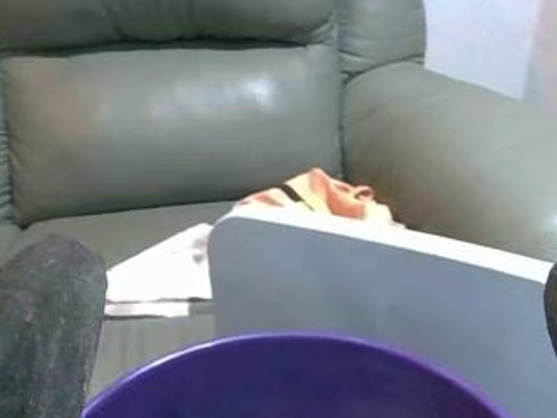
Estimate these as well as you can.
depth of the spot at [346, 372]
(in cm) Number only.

47.6

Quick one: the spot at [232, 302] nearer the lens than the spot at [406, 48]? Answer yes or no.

yes

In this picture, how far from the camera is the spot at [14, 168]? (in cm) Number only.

102.3

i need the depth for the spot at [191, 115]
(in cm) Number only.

103.2

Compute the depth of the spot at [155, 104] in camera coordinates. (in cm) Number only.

102.7

